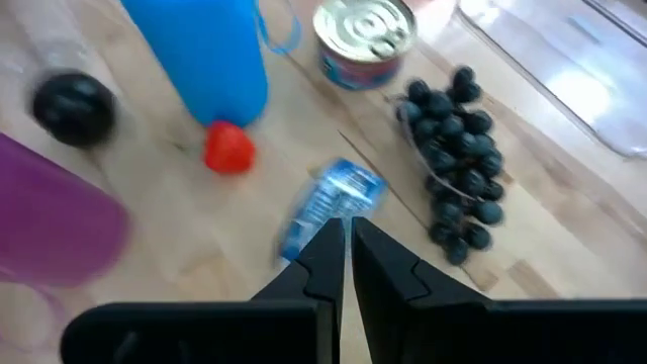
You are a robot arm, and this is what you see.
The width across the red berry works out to 4cm.
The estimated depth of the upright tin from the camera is 27cm.
